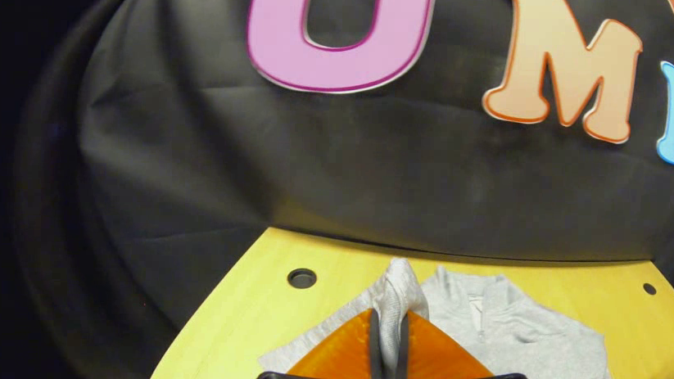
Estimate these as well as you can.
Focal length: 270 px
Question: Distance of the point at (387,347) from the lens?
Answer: approx. 9.5 centimeters

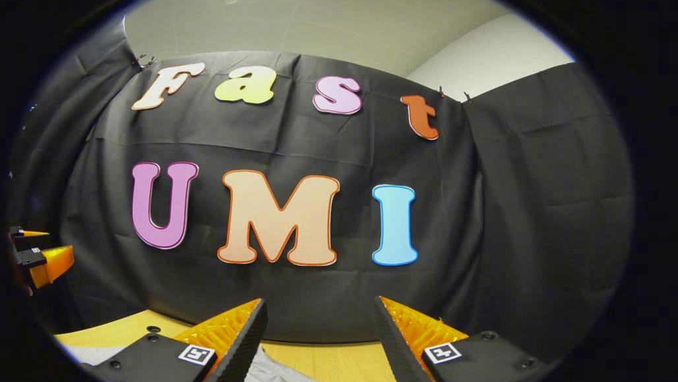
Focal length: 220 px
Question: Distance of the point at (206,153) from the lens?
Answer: approx. 58.9 centimeters

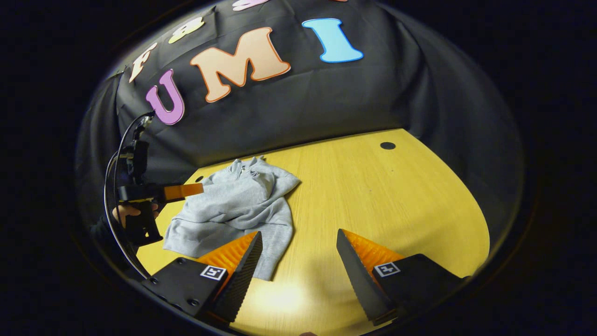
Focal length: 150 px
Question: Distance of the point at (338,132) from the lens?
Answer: approx. 58.5 centimeters

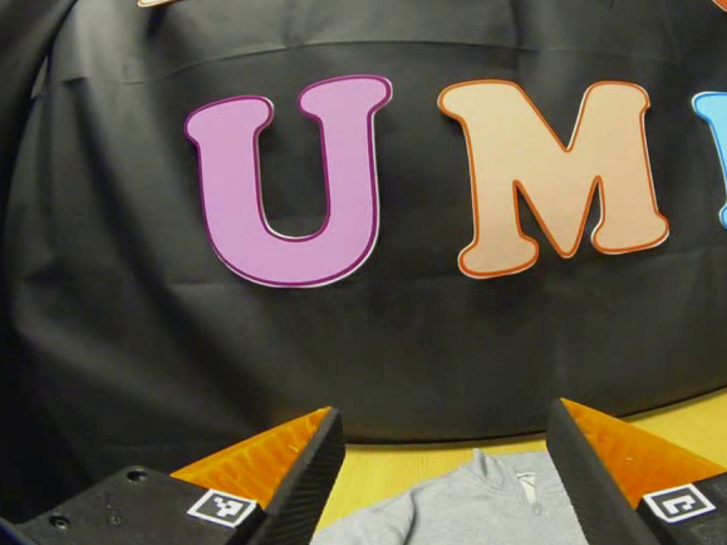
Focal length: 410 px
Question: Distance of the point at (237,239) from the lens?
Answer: approx. 54.6 centimeters

